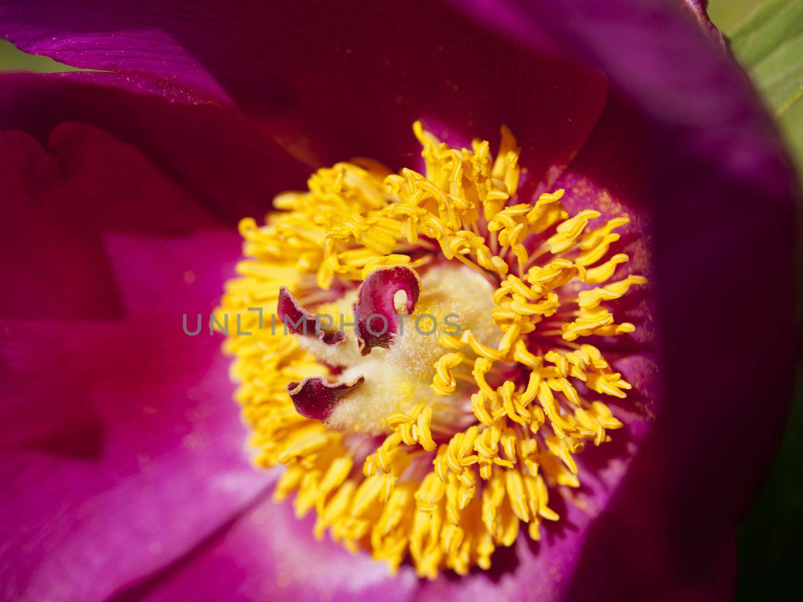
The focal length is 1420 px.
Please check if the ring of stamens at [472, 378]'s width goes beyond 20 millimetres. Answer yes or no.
yes
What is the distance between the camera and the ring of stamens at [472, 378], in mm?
~145 millimetres
